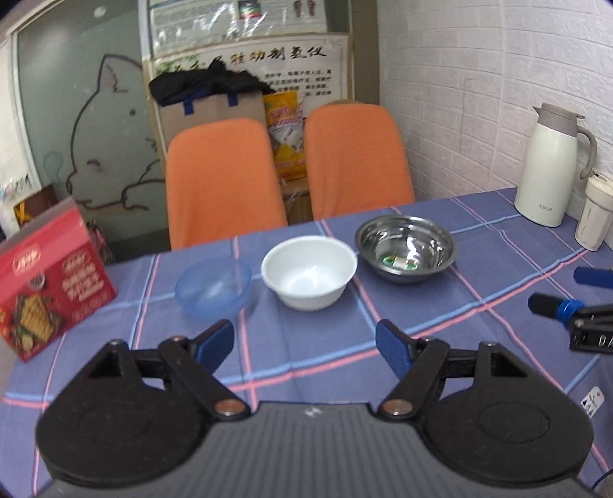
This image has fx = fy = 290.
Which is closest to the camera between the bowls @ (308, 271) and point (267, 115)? bowls @ (308, 271)
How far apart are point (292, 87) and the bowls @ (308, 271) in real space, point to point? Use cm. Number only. 107.5
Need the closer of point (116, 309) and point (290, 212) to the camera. point (116, 309)
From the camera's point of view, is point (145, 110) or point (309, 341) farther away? point (145, 110)
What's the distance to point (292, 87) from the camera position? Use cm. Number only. 112.6
